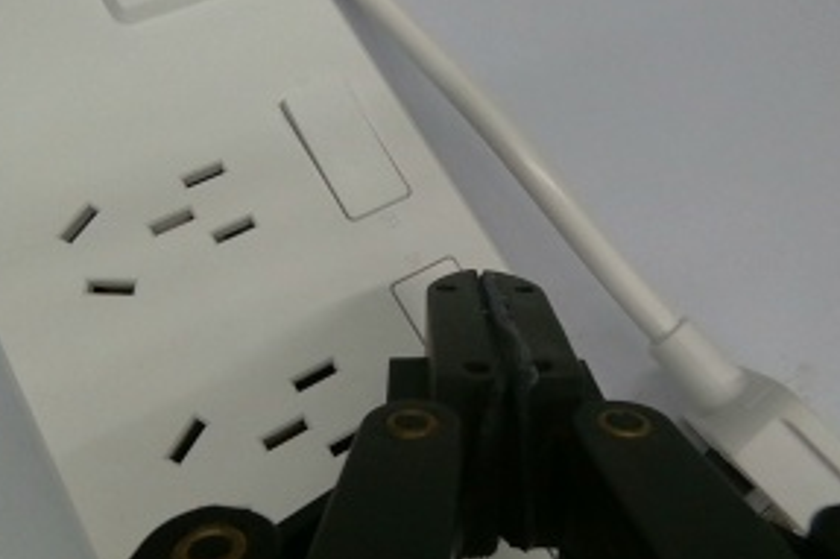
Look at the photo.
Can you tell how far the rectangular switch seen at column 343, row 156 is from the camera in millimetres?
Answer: 125 millimetres
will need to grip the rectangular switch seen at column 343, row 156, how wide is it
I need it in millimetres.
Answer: 14 millimetres
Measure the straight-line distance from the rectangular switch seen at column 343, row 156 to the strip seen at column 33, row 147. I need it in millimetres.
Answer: 57 millimetres
